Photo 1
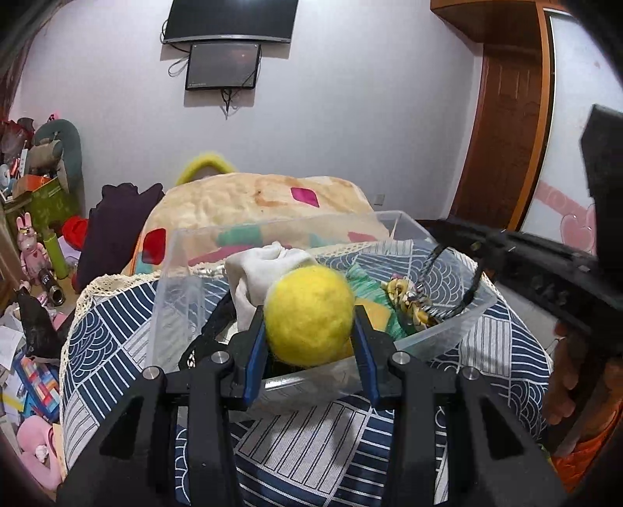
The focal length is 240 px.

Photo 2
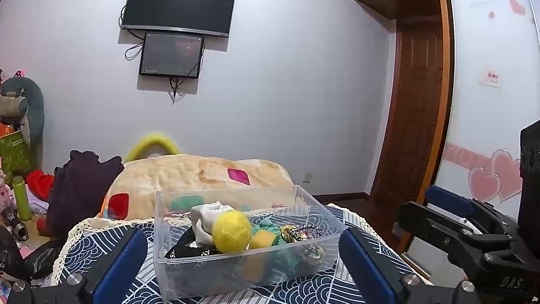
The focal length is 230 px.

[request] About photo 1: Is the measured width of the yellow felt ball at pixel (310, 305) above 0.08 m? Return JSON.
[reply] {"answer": false}
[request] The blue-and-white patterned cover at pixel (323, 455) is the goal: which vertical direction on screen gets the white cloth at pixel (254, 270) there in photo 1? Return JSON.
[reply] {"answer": "down"}
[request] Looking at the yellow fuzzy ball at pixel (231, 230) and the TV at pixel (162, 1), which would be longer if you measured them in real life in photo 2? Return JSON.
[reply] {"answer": "TV"}
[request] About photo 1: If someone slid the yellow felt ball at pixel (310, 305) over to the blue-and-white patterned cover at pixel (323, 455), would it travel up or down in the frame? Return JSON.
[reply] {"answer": "down"}
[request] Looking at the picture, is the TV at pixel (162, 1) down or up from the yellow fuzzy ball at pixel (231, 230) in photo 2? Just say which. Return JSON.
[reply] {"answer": "up"}
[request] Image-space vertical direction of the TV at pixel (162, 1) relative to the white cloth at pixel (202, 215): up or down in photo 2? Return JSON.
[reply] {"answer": "up"}
